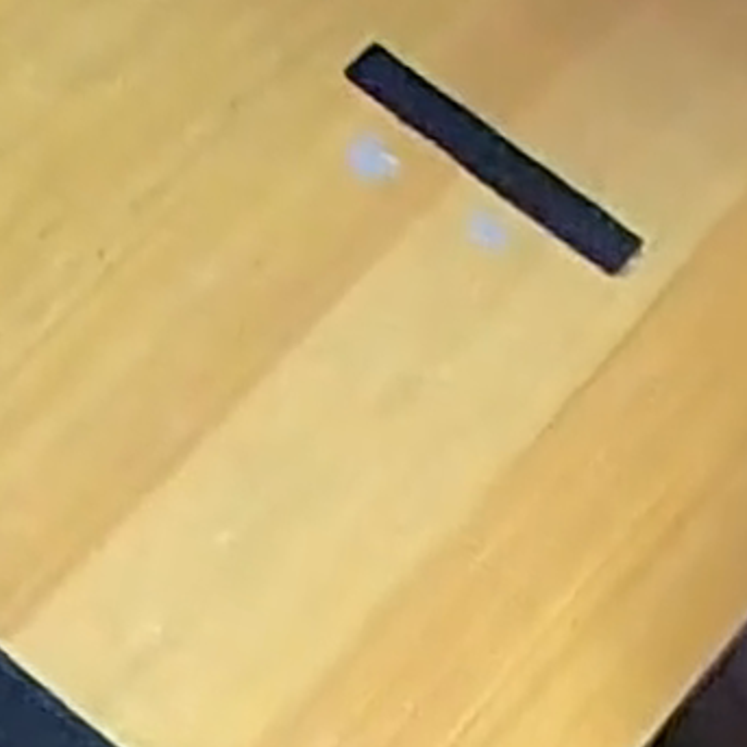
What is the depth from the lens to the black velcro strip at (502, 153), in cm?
33.0
